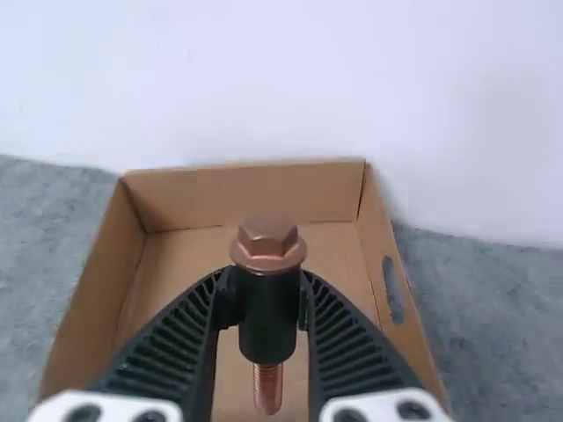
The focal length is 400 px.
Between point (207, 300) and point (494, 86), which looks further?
point (494, 86)

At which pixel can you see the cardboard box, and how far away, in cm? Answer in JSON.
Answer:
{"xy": [242, 188], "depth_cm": 30.9}

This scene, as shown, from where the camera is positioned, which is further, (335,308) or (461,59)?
(461,59)

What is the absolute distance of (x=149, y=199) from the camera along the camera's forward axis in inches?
12.25

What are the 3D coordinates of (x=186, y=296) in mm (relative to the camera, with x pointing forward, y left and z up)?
(111, 29, -24)

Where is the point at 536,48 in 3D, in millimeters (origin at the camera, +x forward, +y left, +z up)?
(235, -146, 96)

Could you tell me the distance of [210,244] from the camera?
1.094 feet

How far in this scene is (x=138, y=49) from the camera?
0.295m

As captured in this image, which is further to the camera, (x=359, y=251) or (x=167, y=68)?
(x=359, y=251)

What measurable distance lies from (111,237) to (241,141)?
0.127 metres

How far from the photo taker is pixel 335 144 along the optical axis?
314 millimetres

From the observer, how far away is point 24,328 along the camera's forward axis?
0.287m

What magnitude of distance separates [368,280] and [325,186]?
8.1 cm

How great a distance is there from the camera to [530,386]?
0.257m

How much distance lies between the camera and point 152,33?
28.4cm

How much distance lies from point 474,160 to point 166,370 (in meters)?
0.276

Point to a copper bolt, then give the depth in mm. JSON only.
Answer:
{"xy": [268, 249], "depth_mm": 115}

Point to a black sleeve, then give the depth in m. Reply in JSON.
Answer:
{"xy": [266, 326], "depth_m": 0.123}

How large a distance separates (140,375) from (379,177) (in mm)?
272

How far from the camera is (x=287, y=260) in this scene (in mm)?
115
